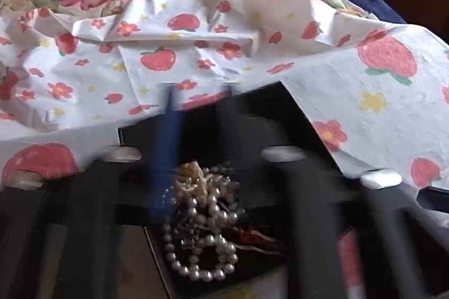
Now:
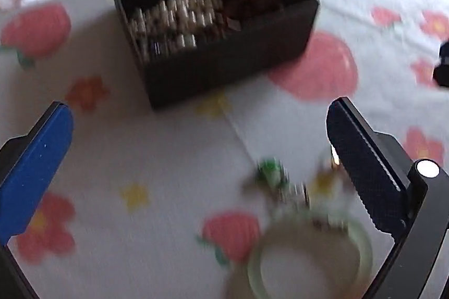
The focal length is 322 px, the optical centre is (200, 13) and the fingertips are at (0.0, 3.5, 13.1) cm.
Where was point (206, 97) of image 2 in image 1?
[233, 291]
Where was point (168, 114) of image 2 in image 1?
out of view
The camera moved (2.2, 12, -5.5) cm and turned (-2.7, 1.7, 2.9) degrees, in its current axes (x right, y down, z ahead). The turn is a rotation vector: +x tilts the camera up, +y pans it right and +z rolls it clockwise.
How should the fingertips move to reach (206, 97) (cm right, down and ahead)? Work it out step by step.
Same point in image 1: (233, 291)
Lens distortion: too large to triangulate
Estimated depth ≈ 22.3 cm
Right of the camera ≈ 0.4 cm
Down from the camera ≈ 6.0 cm
From the fingertips = (right, down, depth) - fingertips = (0.4, 6.0, 22.3) - (0.0, 3.5, 13.1) = (0.4, 2.5, 9.2) cm
Between the fingers? no
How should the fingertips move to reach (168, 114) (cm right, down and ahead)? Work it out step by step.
Same point in image 1: out of view, so can't triangulate
Estimated depth ≈ 21.2 cm
Right of the camera ≈ -2.2 cm
Down from the camera ≈ 7.0 cm
From the fingertips = (right, down, depth) - fingertips = (-2.2, 7.0, 21.2) - (0.0, 3.5, 13.1) = (-2.2, 3.5, 8.1) cm
Between the fingers? no
